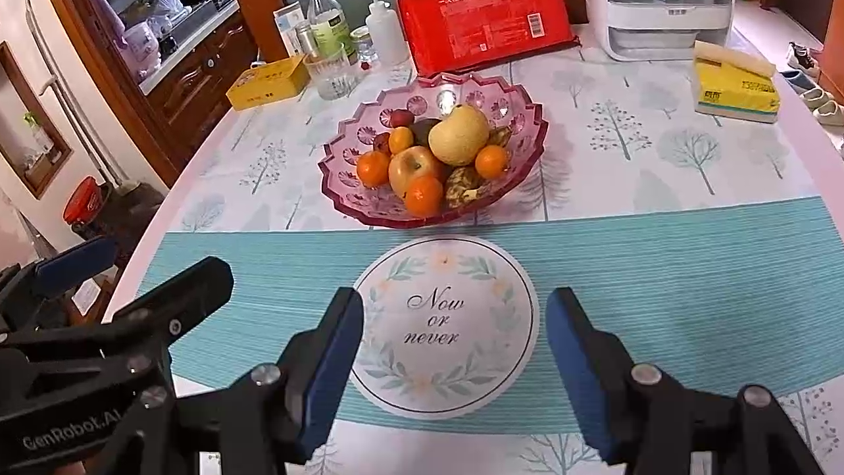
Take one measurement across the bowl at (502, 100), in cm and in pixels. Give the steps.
Physical size ≈ 26.9 cm
Edge pixels: (321, 185), (541, 116)
Size in pixels = √((541 − 321)² + (185 − 116)²) = 231 px
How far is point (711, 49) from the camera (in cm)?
47.2
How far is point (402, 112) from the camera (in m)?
0.54
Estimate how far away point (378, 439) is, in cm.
30.6
